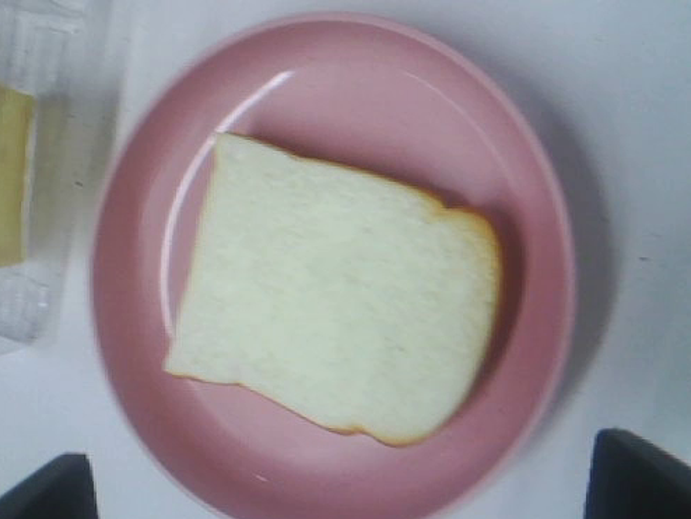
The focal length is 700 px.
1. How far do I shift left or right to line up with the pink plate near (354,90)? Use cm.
right: 1.4 centimeters
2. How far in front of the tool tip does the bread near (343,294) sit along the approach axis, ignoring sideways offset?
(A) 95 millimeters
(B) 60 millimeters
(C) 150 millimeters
C
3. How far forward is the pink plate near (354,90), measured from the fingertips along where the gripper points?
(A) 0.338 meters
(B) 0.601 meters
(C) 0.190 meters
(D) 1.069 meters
C
